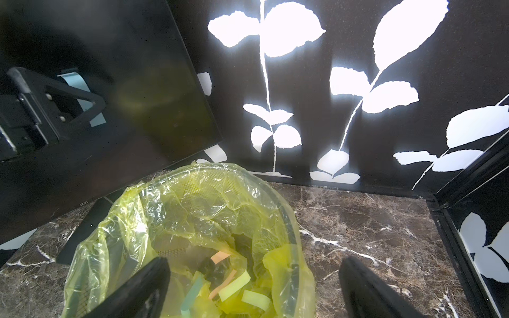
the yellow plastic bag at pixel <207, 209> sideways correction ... 81 mm to the left
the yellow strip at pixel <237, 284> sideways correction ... 31 mm to the left
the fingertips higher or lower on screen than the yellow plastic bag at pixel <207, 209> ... lower
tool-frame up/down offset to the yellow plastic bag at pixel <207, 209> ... 123 mm down
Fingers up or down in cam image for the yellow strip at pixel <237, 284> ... down
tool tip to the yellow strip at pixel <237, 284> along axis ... 157 mm
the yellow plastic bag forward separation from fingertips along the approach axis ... 189 mm
